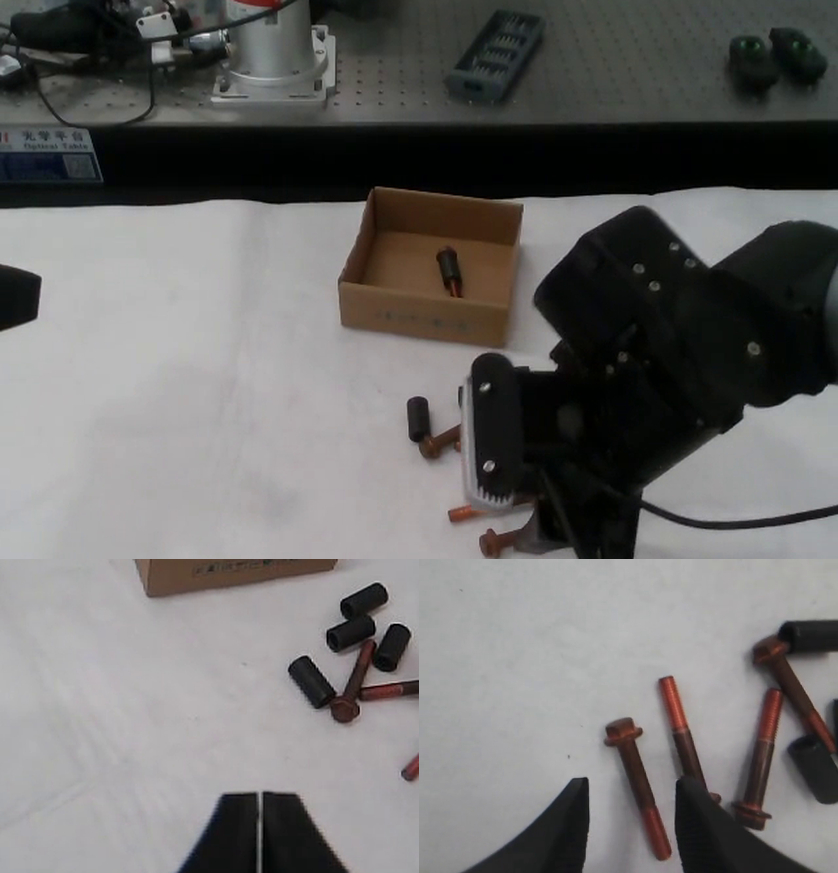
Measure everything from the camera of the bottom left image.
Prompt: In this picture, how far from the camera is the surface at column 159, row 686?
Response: 44.0 centimeters

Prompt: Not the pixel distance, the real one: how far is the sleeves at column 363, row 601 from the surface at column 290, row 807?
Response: 39.0 centimeters

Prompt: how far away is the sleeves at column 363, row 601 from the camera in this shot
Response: 47.5 centimeters

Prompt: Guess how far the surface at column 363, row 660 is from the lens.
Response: 45.5 centimeters

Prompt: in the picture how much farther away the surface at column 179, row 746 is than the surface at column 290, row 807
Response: 31.2 centimeters

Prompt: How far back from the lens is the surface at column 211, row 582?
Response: 47.3 centimeters

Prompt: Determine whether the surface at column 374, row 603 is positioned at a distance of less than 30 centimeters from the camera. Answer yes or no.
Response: No

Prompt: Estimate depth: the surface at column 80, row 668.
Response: 43.9 centimeters

